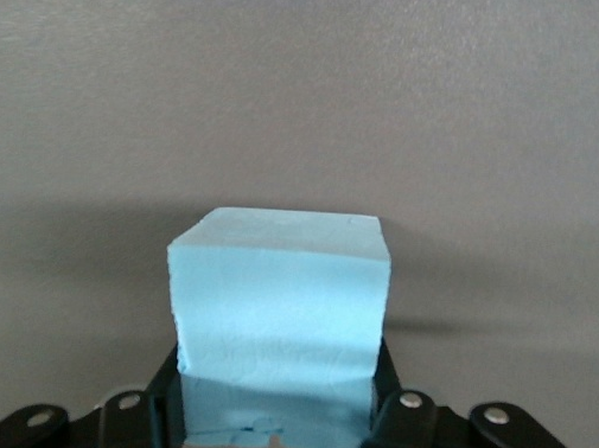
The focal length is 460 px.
### What's the camera depth reading for point (464, 193)? Roughly is fine.
About 7 in

### Measure how far point (101, 243) and point (573, 304) are from each other. Roughly is fine.
About 8 in

### Quick one: depth of point (104, 298)? Roughly is fine.
About 8 in

### What is the distance between the camera and point (390, 165)? Roughly is fine.
About 7 in

